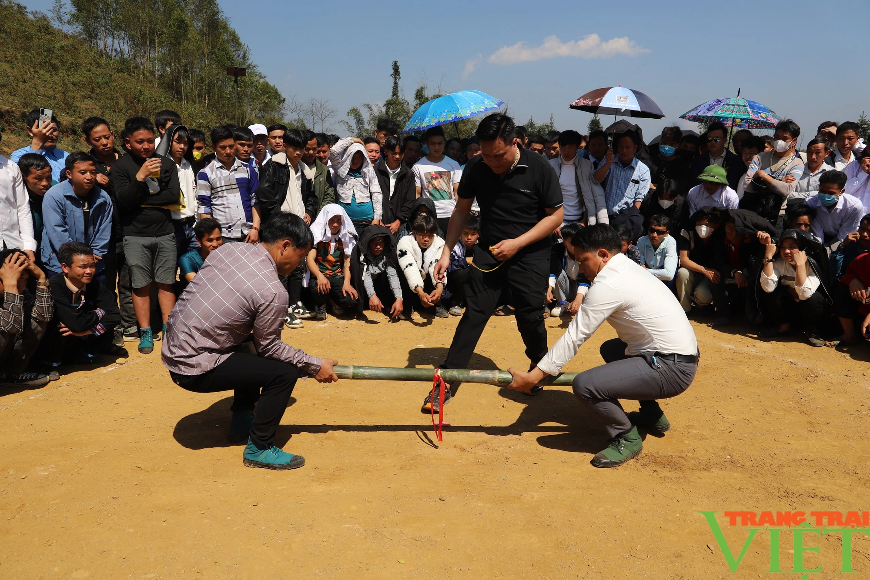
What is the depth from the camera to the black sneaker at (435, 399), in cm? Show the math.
Opposite edges: (450, 384), (424, 413)
Real size across the view ≈ 30.9 cm
Size in pixels = √((450 - 424)² + (413 - 384)²) = 39 px
Focal length ≈ 580 px
Distance = focal length · real size / size in pixels = 580 · 30.9 / 39 = 459.5 cm
